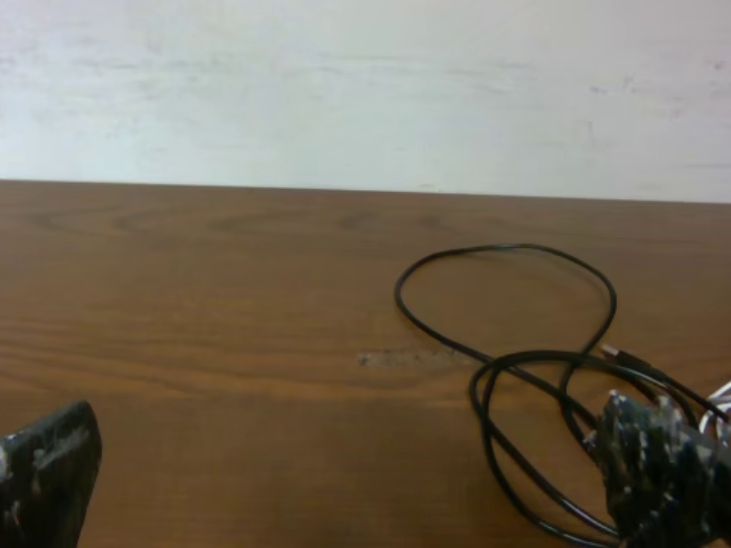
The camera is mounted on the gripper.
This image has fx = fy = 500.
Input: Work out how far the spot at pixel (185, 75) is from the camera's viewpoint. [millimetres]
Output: Approx. 523 millimetres.
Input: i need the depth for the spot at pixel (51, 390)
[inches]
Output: Approx. 12.2 inches.
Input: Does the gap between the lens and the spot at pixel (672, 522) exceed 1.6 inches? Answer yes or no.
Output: Yes.
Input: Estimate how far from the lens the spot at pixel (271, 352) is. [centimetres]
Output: Approx. 35.6 centimetres.
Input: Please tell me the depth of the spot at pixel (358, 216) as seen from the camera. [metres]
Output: Approx. 0.549 metres.
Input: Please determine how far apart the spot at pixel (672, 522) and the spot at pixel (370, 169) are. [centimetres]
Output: Approx. 53.8 centimetres.
